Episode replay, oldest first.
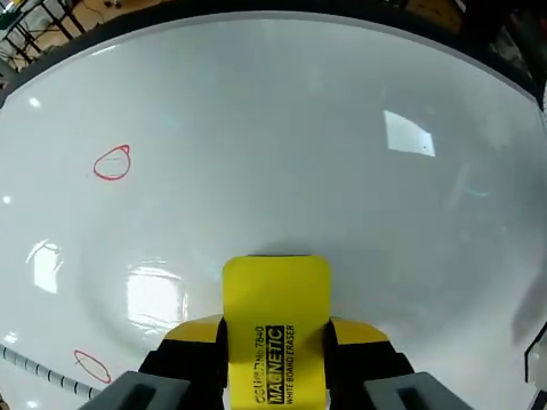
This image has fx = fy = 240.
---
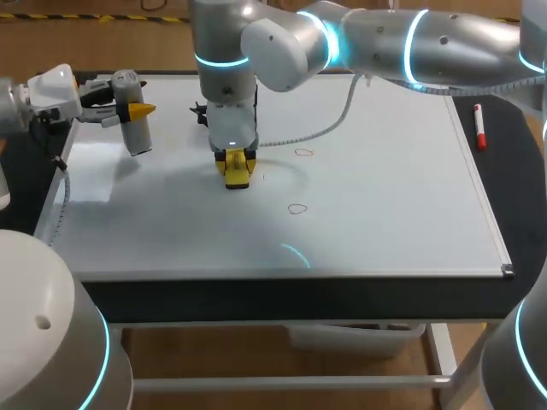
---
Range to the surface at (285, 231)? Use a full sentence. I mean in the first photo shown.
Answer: The camera sees the surface at (285, 231) at a depth of 13.2 centimetres.
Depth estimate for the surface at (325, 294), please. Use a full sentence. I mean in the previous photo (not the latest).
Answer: As far as I can tell, the surface at (325, 294) is 9.5 centimetres from the camera.
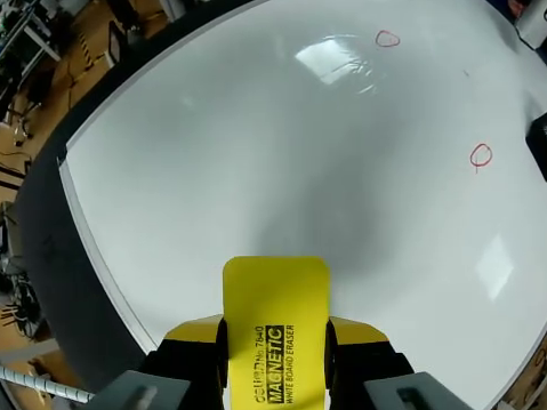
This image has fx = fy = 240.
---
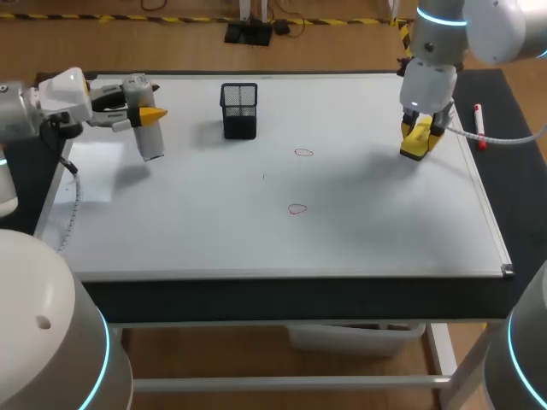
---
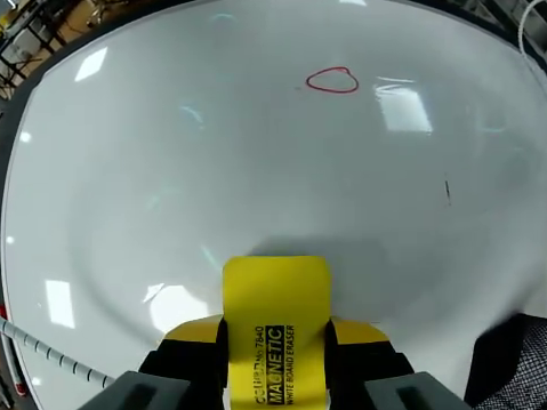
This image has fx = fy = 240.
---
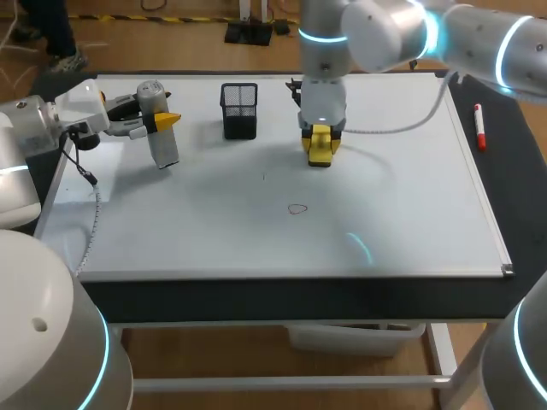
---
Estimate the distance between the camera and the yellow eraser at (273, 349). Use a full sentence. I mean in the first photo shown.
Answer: As far as I can tell, the yellow eraser at (273, 349) is 8.7 centimetres from the camera.
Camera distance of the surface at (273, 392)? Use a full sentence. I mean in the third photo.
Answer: The surface at (273, 392) is at a depth of 7.9 centimetres.
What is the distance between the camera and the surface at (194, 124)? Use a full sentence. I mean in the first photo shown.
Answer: The distance between the lens and the surface at (194, 124) is 14.6 centimetres.
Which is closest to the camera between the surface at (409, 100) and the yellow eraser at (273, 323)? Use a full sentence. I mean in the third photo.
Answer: Between the surface at (409, 100) and the yellow eraser at (273, 323), the one more in the foreground is the yellow eraser at (273, 323).
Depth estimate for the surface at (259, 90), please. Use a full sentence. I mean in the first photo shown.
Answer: The estimated depth of the surface at (259, 90) from the camera is 14.9 centimetres.
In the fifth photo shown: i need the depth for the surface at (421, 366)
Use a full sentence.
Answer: The surface at (421, 366) has a depth from the camera of 11.0 centimetres.
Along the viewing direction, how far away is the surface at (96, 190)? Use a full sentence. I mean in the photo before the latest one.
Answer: The camera sees the surface at (96, 190) at a depth of 14.3 centimetres.
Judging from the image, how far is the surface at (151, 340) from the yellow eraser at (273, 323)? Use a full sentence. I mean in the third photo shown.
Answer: The real-world distance between the surface at (151, 340) and the yellow eraser at (273, 323) is approximately 14.4 centimetres.
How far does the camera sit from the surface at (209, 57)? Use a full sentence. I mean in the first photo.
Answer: The camera depth at the surface at (209, 57) is 15.7 centimetres.
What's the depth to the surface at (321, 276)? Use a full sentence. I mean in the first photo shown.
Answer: The distance between the lens and the surface at (321, 276) is 9.8 centimetres.
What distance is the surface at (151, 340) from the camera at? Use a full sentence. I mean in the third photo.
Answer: From the lens, the surface at (151, 340) is about 16.5 centimetres away.
